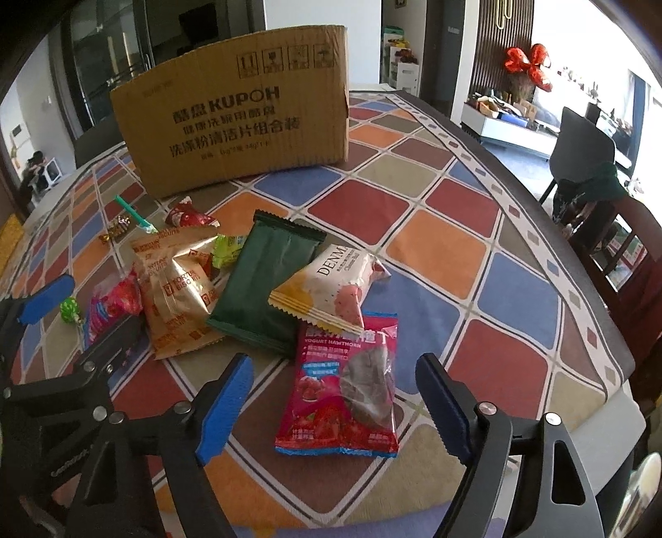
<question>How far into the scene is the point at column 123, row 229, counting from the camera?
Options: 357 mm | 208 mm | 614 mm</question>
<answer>208 mm</answer>
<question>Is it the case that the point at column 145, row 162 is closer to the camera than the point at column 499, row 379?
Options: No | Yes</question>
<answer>No</answer>
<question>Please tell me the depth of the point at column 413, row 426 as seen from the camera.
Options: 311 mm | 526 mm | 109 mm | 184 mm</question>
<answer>109 mm</answer>
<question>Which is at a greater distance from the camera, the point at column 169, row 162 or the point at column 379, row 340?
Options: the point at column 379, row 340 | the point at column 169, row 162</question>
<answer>the point at column 169, row 162</answer>
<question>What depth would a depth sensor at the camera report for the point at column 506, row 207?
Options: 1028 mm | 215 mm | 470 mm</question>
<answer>215 mm</answer>
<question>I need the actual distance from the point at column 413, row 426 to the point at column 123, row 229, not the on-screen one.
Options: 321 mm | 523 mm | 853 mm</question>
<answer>321 mm</answer>
